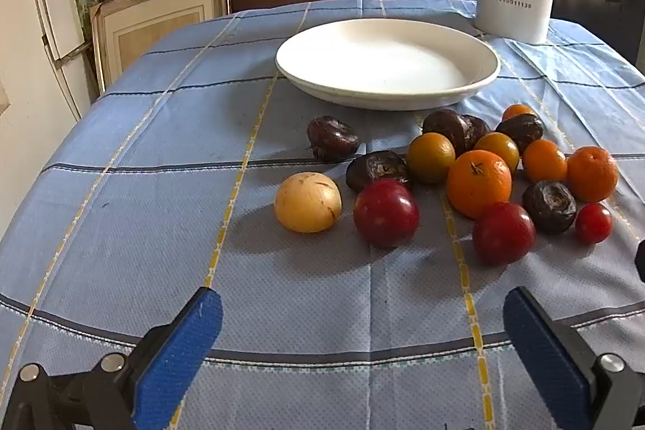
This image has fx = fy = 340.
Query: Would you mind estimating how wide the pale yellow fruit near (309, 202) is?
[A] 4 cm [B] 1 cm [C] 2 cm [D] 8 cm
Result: [A]
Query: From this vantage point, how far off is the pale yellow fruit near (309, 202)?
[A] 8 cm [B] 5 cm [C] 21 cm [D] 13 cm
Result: [C]
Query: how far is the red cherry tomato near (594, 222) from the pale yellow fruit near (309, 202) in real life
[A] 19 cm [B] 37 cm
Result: [A]
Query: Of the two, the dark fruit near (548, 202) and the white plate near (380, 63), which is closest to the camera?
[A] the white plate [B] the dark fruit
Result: [B]
